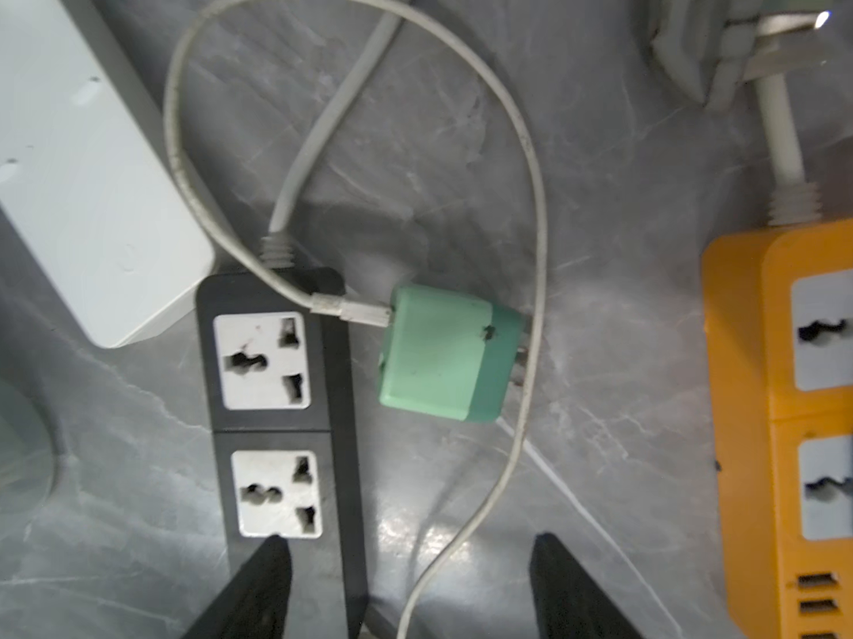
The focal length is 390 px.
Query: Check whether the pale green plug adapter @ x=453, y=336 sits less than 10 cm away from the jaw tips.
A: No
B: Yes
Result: B: Yes
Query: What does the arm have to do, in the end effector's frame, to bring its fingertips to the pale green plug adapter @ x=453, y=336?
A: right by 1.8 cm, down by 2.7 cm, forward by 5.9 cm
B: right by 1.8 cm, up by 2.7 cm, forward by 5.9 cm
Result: B: right by 1.8 cm, up by 2.7 cm, forward by 5.9 cm
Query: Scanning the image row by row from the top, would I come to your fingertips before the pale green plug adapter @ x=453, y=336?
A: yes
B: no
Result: B: no
